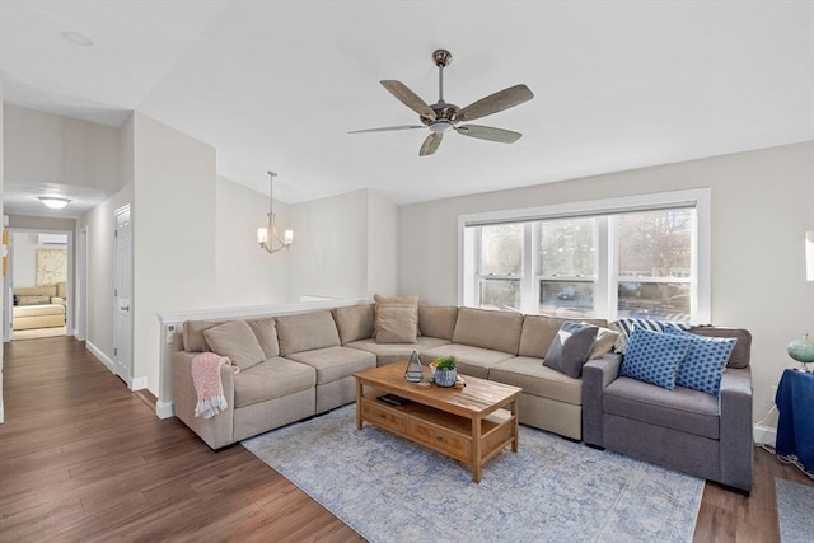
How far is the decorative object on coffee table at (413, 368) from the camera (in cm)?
304.7
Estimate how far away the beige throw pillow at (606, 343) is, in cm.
320.9
